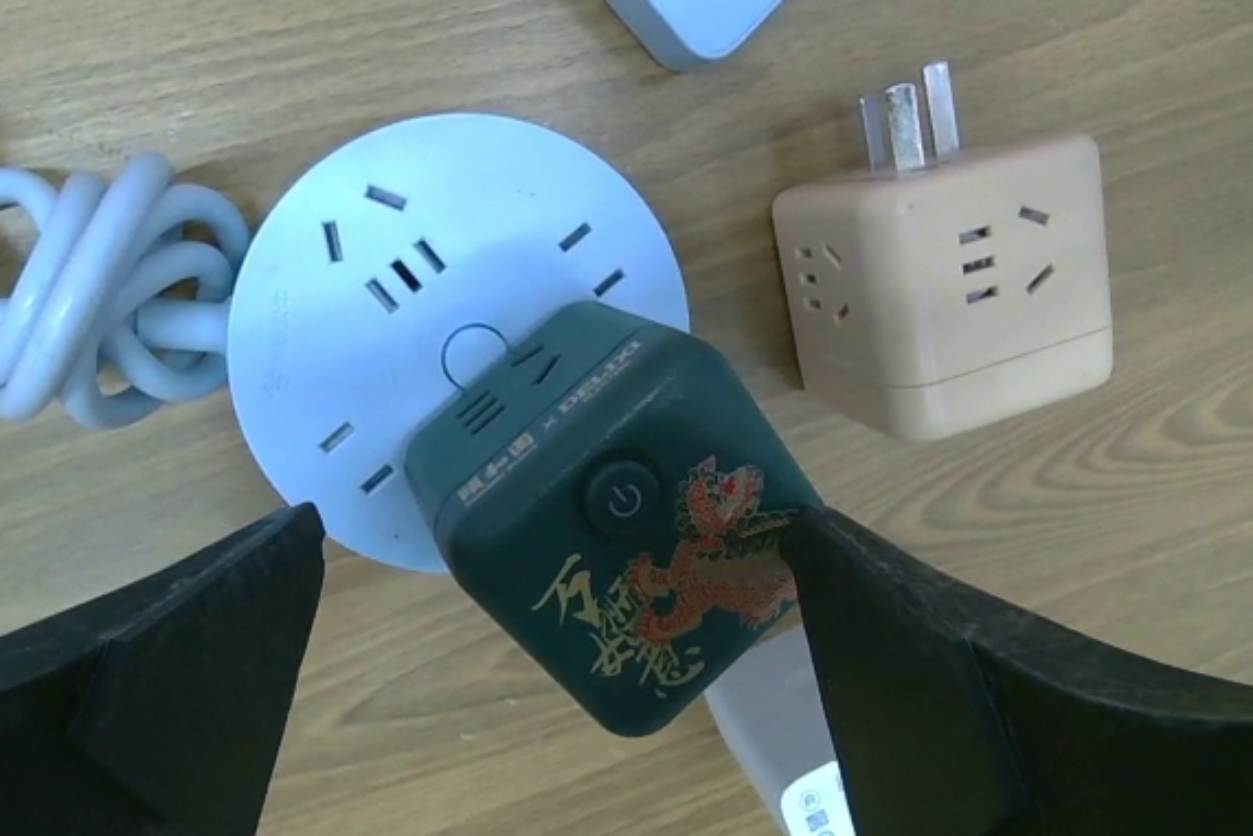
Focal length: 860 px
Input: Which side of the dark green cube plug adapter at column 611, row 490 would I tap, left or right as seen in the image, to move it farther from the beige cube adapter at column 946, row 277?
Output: right
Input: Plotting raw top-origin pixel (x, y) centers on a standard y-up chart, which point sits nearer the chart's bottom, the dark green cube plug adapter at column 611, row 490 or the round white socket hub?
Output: the round white socket hub
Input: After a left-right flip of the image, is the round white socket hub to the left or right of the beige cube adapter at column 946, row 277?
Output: right
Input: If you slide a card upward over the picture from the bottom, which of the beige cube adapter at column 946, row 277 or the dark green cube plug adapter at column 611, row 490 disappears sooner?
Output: the dark green cube plug adapter
